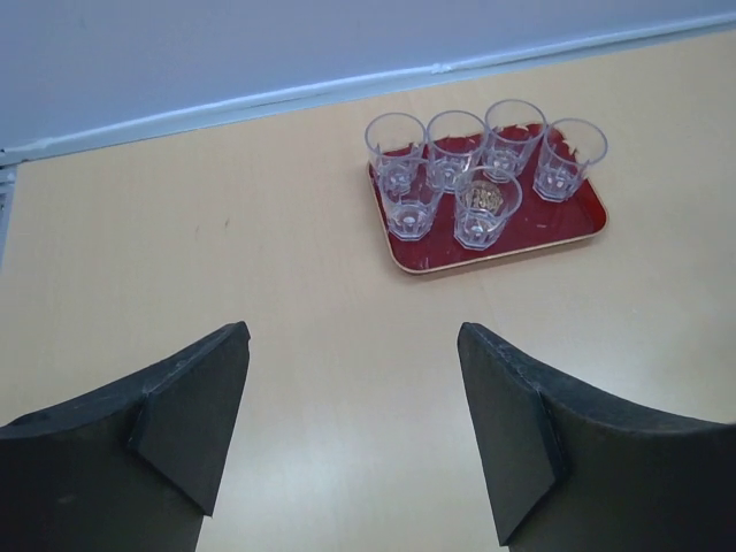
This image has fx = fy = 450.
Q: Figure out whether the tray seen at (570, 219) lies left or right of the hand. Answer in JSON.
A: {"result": "right"}
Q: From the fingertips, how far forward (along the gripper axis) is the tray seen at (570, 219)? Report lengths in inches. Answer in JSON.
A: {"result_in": 11.1}
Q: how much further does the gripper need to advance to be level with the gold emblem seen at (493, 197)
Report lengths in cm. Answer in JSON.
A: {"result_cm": 31.2}
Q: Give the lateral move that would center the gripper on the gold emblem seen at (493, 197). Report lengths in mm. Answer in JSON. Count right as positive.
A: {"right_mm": 146}
